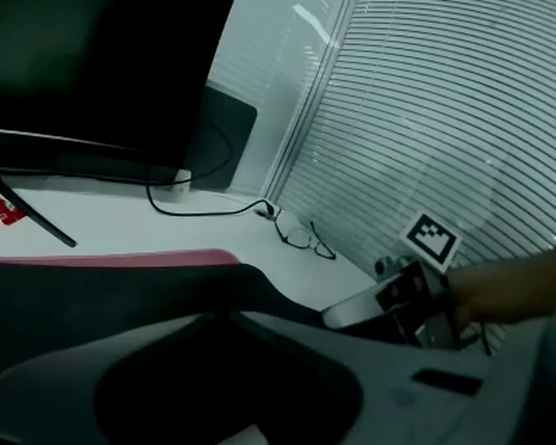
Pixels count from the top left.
### i need the depth for the spot at pixel column 399, row 266
25.0 cm

### If you stretched a string from the mat at column 45, row 313 straight to the spot at pixel column 28, row 296, how long would it be?
2.5 cm

### How far apart are the spot at pixel column 399, row 266 and the spot at pixel column 298, row 187 in real space, point to point?
50.5 cm

### Which has the larger depth value, the mat at column 45, row 313 or the spot at pixel column 188, row 173?
The spot at pixel column 188, row 173

### Is the gap between the camera and the spot at pixel column 138, row 186 smaller than 22 cm? True or false?
False

### Please tell me the depth of the spot at pixel column 28, row 296 as seen from the camera.
10.1 cm

### Judging by depth only, is the spot at pixel column 298, row 187 nearer to the viewer than the spot at pixel column 142, row 171? True or false?
False

### is the spot at pixel column 372, row 59 further away than 90 cm from cam
True or false?
False

